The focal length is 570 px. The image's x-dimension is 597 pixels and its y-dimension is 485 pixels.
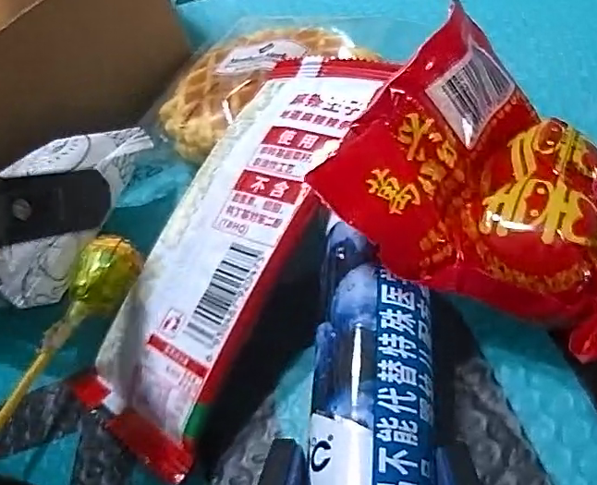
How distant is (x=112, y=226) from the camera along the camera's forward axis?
8.80 inches

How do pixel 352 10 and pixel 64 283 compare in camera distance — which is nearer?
pixel 64 283

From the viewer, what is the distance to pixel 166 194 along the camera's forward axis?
0.227 m

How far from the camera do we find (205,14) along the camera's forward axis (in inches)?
13.56

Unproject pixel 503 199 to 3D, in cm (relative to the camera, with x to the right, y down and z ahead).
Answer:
(4.9, -1.1, 13.1)

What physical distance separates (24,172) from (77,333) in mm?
61

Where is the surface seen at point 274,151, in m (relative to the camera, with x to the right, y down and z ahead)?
(-0.008, -0.027, 0.168)

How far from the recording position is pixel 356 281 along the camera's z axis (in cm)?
12.8

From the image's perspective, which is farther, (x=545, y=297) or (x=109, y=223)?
(x=109, y=223)

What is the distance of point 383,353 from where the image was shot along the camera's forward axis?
0.369 feet

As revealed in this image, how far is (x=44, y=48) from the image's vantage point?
22.2cm

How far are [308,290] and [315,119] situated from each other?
5.1 centimetres

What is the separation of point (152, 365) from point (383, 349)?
7.5cm

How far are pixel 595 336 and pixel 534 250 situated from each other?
24 mm

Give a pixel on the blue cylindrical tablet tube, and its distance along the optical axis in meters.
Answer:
(373, 415), 0.102 meters

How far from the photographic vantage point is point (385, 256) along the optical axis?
0.130m

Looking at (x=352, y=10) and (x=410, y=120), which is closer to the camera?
(x=410, y=120)

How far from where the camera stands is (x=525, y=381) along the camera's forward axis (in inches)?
5.20
